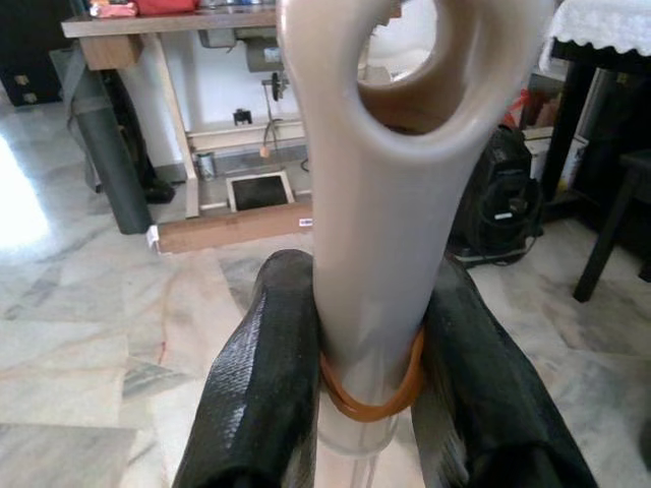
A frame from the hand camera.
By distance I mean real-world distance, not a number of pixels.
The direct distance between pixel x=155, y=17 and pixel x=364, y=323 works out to 129.7 centimetres.
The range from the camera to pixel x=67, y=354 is 103.4 centimetres.
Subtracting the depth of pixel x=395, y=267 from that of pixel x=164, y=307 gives 110.1 centimetres.
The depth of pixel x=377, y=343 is 6.9 centimetres.
